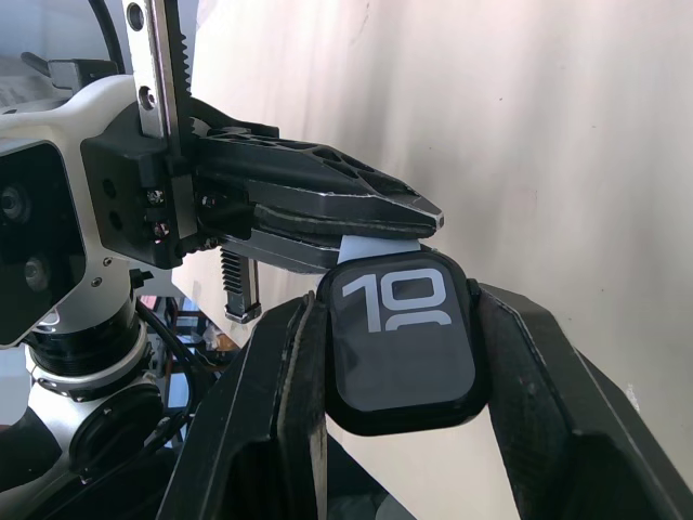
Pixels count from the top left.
Operator: Is the watch seen at column 403, row 336 nearer to the camera than point column 480, row 81, or the other way round? Answer in a sentence.
Robot: The watch seen at column 403, row 336 is closer.
Operator: Okay, how far behind point column 544, row 38 does point column 447, row 114 sit? In centimeters, please. Answer in a sentence.
Robot: It's 3.5 centimetres deeper.
Operator: Estimate the camera's range to point column 453, row 312. In centimeters, please. Answer in a sentence.
Robot: I'd say 8.9 centimetres.
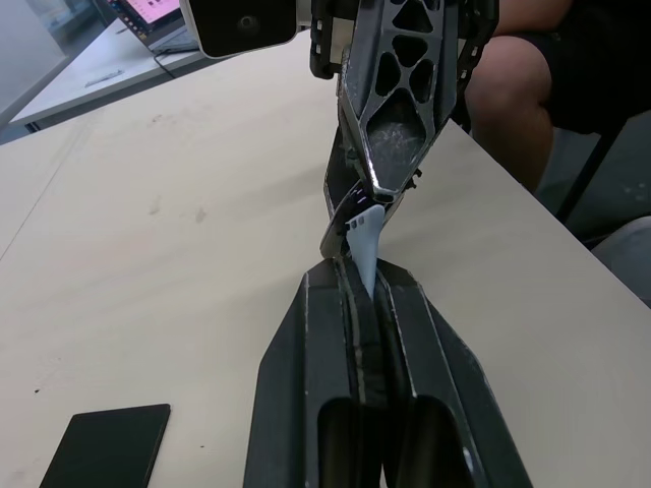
Operator: Is the pale blue-grey strap seen at column 363, row 235 nearer to the camera than point column 128, row 447, or the other way round? Answer in a sentence.
Robot: The pale blue-grey strap seen at column 363, row 235 is closer.
Operator: Okay, how far behind point column 405, row 292 does point column 146, row 334 sit? In centimeters, please. Answer in a sentence.
Robot: It's 15.5 centimetres deeper.
Operator: Estimate the camera's range to point column 179, row 290. In centimeters, please. Answer in a sentence.
Robot: I'd say 24.7 centimetres.
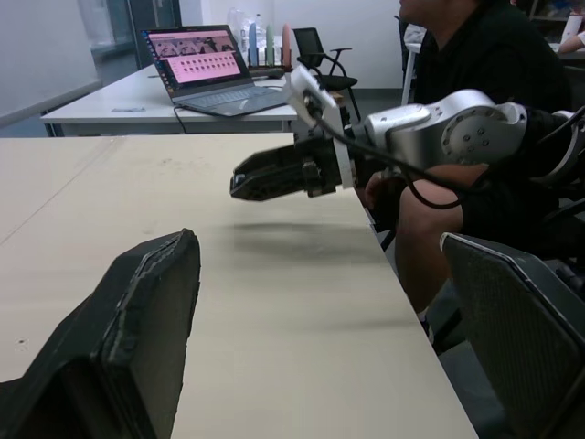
Operator: Is point column 476, row 286 nearer to the camera than the laptop seen at column 206, row 69, or the other way round? Answer in a sentence.
Robot: Point column 476, row 286 is closer.
Operator: Okay, how far behind point column 466, row 92 does point column 207, row 66 sit? In centimeters, please. Answer in a sentence.
Robot: It's 82.5 centimetres deeper.
Operator: Estimate the camera's range to point column 534, row 384. In centimeters, please. Answer in a sentence.
Robot: I'd say 6.6 centimetres.
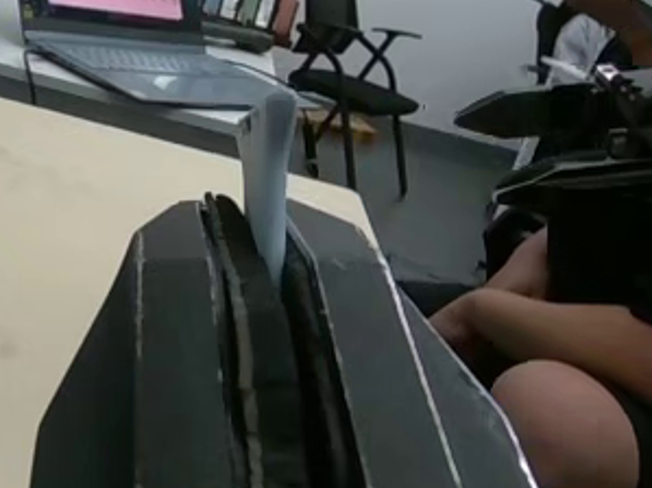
Operator: Is point column 308, row 382 nearer to the camera than point column 166, row 105, or the other way round? Answer in a sentence.
Robot: Point column 308, row 382 is closer.
Operator: Okay, how far behind point column 288, row 391 does point column 145, row 42 sit? In centimeters, please. Answer in a sentence.
Robot: It's 114.4 centimetres deeper.
Operator: Estimate the camera's range to point column 192, row 96. In centimeters, please. Answer in a sentence.
Robot: I'd say 102.6 centimetres.
